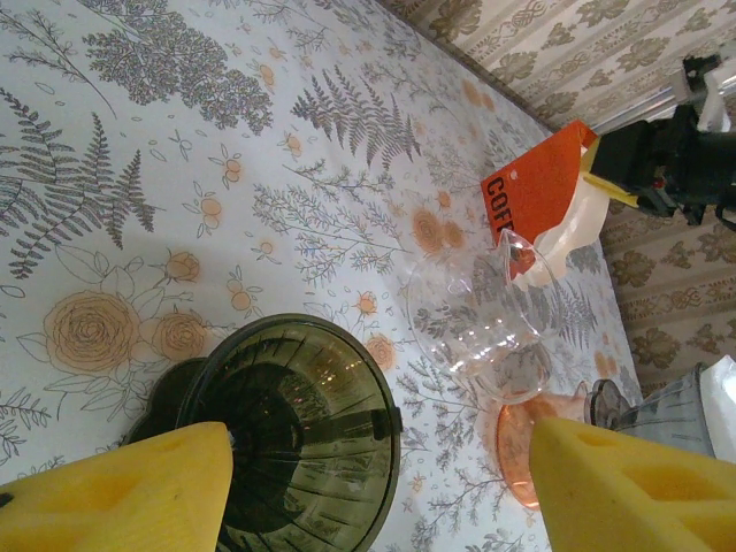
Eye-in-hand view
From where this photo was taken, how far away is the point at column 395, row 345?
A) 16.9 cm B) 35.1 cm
B)
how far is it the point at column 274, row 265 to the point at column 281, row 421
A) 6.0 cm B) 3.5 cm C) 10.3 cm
C)
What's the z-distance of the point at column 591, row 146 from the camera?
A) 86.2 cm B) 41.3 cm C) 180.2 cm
B)
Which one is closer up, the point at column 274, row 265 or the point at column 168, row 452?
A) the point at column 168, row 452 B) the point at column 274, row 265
A)
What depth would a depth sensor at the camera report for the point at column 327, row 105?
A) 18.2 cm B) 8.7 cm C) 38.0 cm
C)
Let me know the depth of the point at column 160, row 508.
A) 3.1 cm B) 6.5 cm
B)
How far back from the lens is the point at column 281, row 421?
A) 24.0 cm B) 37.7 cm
A)
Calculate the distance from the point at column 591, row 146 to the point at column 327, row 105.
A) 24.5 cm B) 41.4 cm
A)
